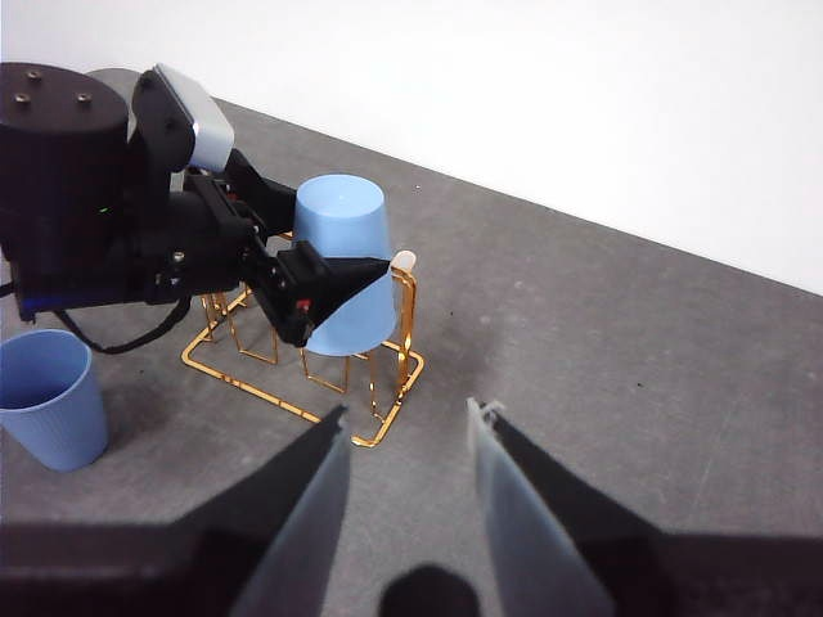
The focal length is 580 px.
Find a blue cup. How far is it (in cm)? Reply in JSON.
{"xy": [53, 414], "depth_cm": 43.8}
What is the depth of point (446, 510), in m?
0.51
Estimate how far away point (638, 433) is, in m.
0.60
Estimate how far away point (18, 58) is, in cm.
109.3
